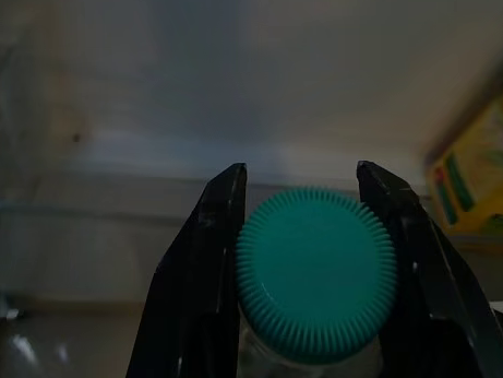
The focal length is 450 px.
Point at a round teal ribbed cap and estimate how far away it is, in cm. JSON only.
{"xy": [315, 255], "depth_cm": 7.7}
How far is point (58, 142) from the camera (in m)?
0.29
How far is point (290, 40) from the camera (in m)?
0.28
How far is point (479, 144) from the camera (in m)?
0.30
